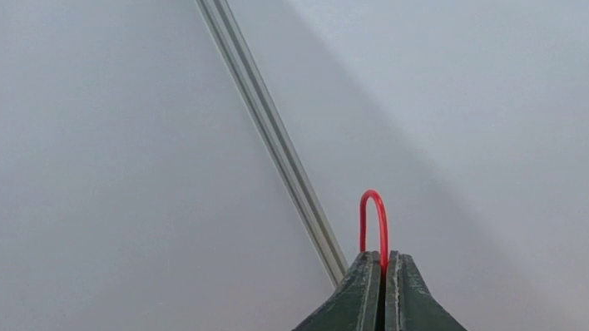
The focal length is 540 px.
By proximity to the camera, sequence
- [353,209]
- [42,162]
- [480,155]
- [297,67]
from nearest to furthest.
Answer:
[480,155], [42,162], [297,67], [353,209]

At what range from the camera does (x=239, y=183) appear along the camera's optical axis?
2.914 feet

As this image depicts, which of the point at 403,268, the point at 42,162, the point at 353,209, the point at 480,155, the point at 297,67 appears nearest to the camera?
the point at 403,268

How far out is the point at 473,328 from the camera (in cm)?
78.8

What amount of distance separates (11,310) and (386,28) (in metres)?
0.57

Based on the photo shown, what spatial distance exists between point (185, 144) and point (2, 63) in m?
0.24

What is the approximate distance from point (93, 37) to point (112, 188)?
20.1 cm

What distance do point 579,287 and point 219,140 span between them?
56.2 cm

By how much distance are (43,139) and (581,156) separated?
642 millimetres

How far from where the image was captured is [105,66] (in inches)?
30.53

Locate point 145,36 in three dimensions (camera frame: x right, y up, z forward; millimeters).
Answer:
(-203, 179, 805)

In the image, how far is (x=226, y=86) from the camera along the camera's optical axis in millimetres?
875

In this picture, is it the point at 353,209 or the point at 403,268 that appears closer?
the point at 403,268

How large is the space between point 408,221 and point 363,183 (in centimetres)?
9.3

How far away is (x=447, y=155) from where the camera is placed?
0.65 metres

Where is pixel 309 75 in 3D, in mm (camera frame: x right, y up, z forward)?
(25, 126, 772)

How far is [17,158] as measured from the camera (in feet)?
2.36

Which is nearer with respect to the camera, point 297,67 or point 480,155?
point 480,155

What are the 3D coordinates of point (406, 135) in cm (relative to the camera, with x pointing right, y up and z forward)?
(14.6, 3.9, 68.6)

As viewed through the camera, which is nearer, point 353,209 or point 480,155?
point 480,155

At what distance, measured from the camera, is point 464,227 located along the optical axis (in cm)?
68.8

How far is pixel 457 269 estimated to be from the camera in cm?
74.7

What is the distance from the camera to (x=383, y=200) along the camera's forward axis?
793 mm
